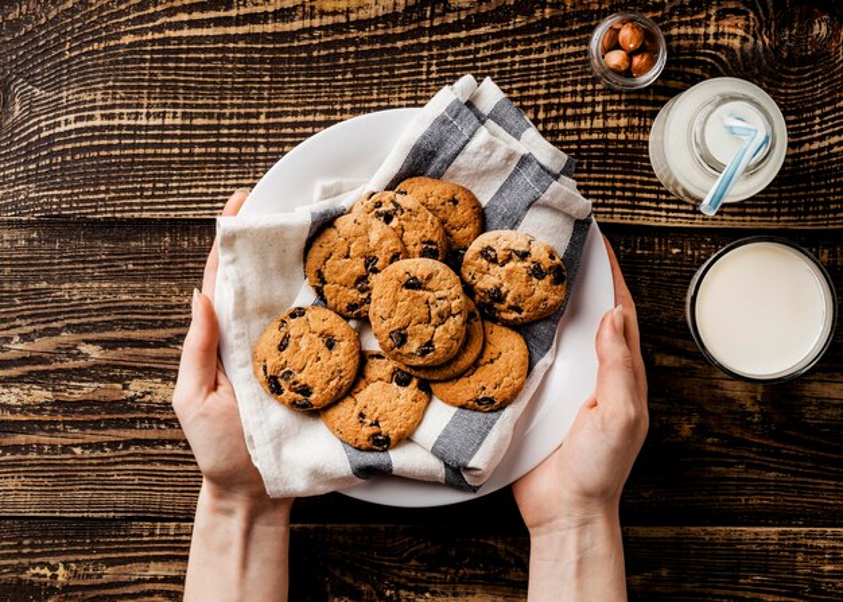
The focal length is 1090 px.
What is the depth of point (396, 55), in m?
0.735
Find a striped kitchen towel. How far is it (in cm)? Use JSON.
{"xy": [276, 282], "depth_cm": 65.6}
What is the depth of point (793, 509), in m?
0.749
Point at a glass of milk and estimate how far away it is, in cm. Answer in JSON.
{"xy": [762, 310], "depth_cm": 70.2}
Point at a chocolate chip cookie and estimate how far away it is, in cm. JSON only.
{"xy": [515, 276], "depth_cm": 64.1}
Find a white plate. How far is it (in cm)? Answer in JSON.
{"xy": [574, 336], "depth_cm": 66.6}
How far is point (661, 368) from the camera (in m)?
0.740
